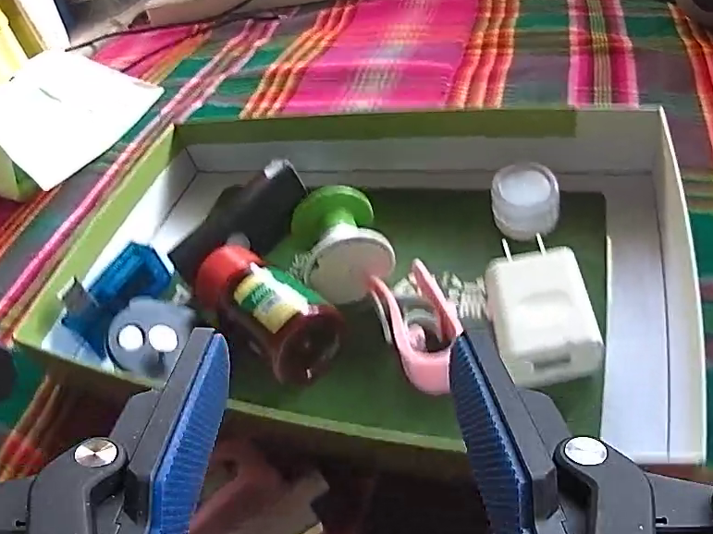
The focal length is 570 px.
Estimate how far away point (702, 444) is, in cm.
11.0
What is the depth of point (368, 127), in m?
0.260
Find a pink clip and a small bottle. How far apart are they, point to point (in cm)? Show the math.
Pink clip: pixel (427, 370), depth ≈ 17.2 cm
Small bottle: pixel (288, 323), depth ≈ 17.9 cm
Offset across the image ≈ 4.6 cm
Depth offset = 17.9 - 17.2 = 0.7 cm
Distance = sqrt(offset across the image^2 + depth offset^2) = sqrt(4.6^2 + 0.7^2) = 4.7 cm
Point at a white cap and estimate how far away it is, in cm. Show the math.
Position in the image: (524, 190)
Opposite edges: (491, 201), (559, 201)
Size in pixels = 559 - 491 = 68 px
Real size ≈ 2.7 cm
Depth = focal length * real size / size in pixels = 570 * 2.7 / 68 = 22.6 cm
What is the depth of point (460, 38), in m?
0.366
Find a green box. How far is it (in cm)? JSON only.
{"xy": [648, 403], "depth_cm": 15.4}
